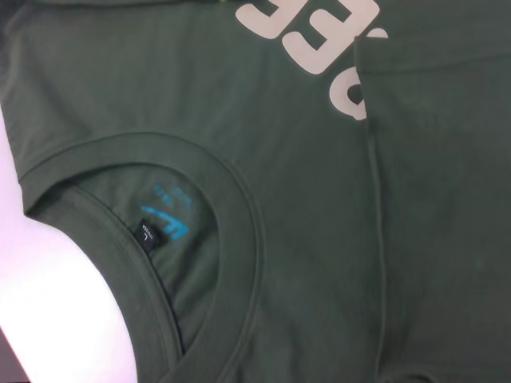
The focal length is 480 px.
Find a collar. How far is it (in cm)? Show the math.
Location: (232, 200)
Endpoints: (110, 286), (245, 197)
Apparent span = √((245 − 110)² + (286 − 197)²) = 162 px
True span ≈ 9.5 cm
Depth = focal length × true span / apparent span = 480 × 9.5 / 162 = 28.1 cm
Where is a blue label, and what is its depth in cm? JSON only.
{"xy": [180, 230], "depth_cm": 28.3}
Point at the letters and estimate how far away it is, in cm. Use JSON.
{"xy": [319, 32], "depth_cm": 29.5}
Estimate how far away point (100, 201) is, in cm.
30.4
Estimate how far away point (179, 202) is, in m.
0.288
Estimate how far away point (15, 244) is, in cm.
31.8
